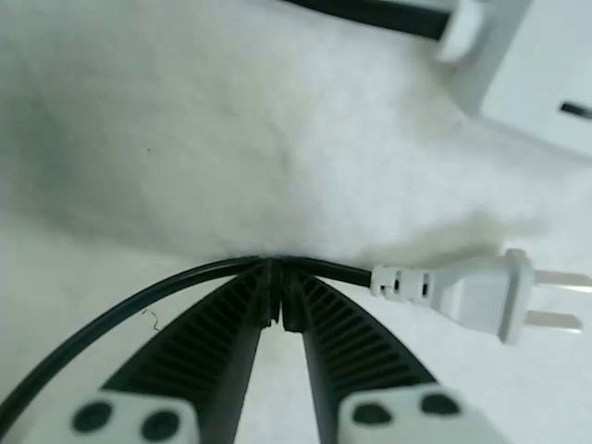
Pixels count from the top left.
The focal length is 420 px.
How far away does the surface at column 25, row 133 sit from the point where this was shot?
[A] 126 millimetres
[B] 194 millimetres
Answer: A
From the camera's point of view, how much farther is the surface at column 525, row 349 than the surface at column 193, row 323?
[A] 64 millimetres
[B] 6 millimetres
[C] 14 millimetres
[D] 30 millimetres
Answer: A
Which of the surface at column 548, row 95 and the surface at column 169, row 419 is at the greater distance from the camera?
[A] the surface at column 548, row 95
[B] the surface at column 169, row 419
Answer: A
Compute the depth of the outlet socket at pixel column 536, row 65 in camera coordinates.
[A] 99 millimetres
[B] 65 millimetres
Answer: A
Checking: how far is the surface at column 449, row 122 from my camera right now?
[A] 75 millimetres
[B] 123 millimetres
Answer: B
